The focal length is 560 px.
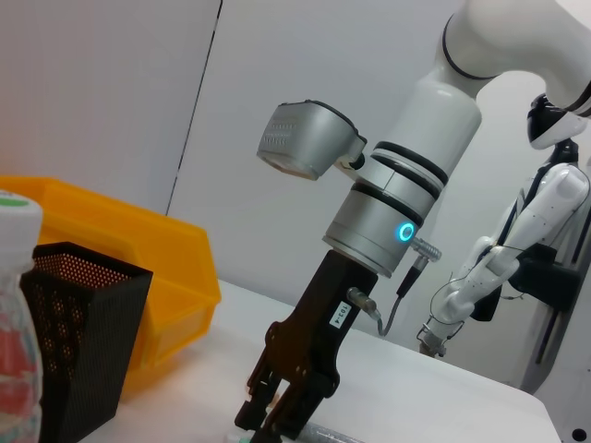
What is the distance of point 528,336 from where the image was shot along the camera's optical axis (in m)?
2.085

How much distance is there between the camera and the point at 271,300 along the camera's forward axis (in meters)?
0.824

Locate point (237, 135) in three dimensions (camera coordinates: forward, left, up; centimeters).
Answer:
(86.2, 7.9, 13.7)

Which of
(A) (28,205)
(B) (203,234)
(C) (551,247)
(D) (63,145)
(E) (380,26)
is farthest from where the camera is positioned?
(C) (551,247)

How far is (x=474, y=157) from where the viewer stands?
2365 mm

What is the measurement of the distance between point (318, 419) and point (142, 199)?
1.546 feet

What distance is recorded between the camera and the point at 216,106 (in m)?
0.868

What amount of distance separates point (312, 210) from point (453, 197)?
169.7 centimetres

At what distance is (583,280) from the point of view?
6.195ft

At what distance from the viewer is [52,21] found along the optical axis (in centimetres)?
55.4

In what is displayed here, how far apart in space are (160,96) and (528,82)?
1.926m

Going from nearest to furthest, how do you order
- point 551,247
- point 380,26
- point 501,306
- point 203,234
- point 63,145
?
point 203,234 → point 63,145 → point 380,26 → point 551,247 → point 501,306

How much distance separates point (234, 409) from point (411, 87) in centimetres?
52.2

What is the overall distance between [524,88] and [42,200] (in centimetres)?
216.1

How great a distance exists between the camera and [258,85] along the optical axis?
0.849m

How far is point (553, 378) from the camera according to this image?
1.915 meters

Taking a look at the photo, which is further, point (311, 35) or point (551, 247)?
point (551, 247)

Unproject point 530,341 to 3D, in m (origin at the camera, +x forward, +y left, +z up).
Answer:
(2.052, -0.870, -0.423)

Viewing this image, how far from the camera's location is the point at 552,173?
1832mm

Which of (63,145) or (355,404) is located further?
(63,145)

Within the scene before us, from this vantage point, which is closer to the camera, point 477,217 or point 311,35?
point 311,35

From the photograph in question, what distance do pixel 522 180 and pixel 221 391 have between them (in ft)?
6.906

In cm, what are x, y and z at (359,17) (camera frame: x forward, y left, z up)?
(80.5, -9.9, 29.5)
